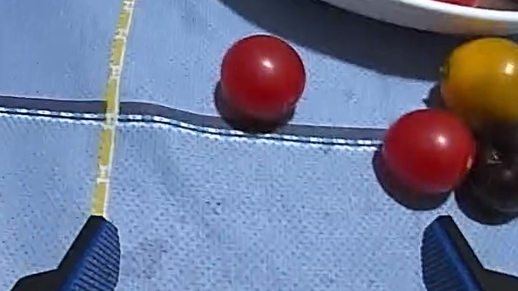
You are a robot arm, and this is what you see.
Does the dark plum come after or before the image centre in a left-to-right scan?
After.
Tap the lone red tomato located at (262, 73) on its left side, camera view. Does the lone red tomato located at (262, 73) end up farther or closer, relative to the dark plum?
Closer.
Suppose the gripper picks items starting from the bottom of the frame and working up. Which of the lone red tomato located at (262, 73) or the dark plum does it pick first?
The dark plum.
